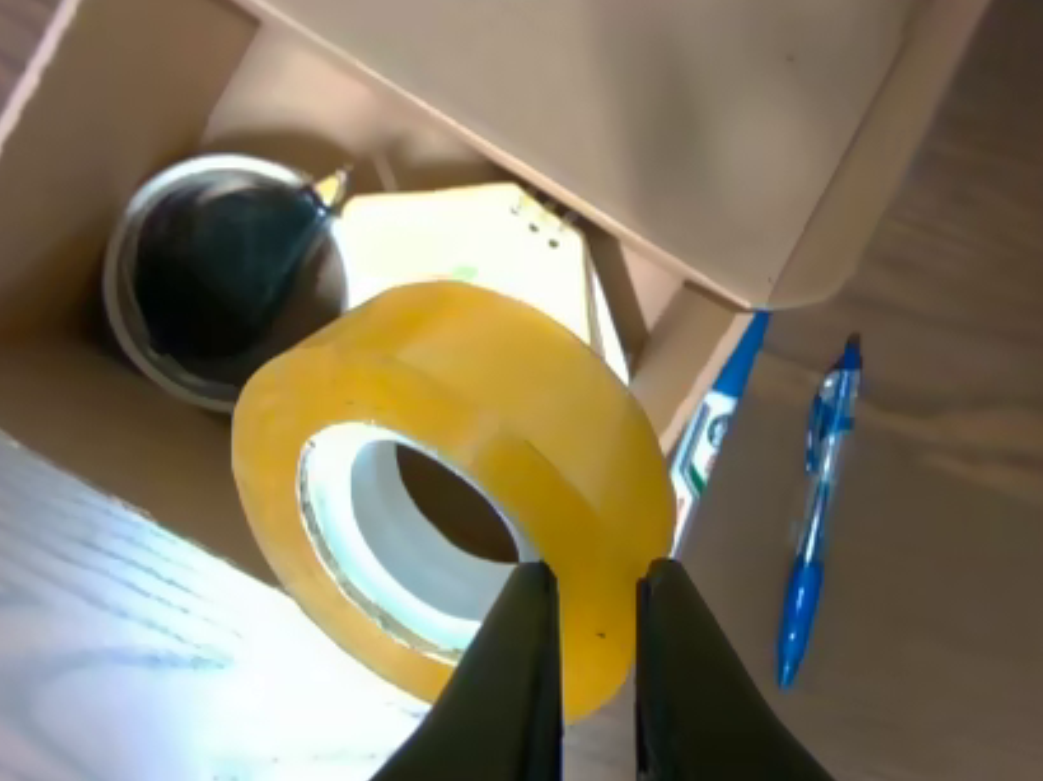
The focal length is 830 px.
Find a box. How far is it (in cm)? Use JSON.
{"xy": [665, 44], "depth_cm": 22.1}
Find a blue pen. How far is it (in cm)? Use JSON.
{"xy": [840, 387], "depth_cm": 31.9}
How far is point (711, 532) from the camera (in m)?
0.331
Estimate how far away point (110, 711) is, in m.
0.334
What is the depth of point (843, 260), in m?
0.197
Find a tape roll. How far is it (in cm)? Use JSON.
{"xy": [443, 380], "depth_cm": 9.2}
